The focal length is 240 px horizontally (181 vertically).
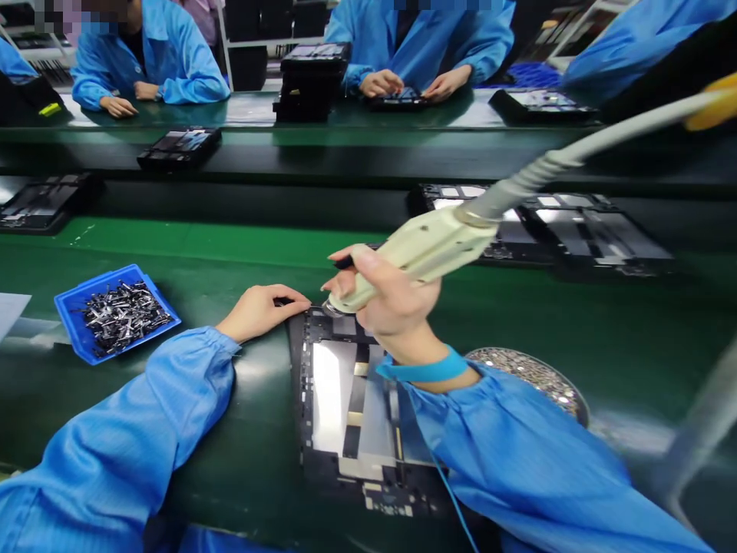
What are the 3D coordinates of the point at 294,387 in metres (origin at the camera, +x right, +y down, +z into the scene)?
(-0.077, 0.170, 0.273)

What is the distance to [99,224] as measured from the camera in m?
0.322

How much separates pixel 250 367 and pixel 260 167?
2.809 ft

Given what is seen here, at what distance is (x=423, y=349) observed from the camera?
22.4 cm

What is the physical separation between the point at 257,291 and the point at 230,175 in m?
0.740

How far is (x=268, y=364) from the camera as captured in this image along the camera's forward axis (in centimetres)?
29.7

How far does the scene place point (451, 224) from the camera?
15.5 centimetres

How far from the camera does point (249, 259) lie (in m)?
0.355

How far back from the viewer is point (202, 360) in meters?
0.198

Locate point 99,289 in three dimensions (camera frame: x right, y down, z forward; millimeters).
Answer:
(-359, 26, 224)

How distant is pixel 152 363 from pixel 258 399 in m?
0.147

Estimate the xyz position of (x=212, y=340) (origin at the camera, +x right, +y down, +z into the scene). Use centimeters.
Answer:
(-15.3, 9.2, 21.9)

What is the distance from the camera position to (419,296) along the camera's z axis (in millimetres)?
192

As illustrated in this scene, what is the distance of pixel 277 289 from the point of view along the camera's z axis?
295 millimetres

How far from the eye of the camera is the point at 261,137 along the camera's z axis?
73.2cm
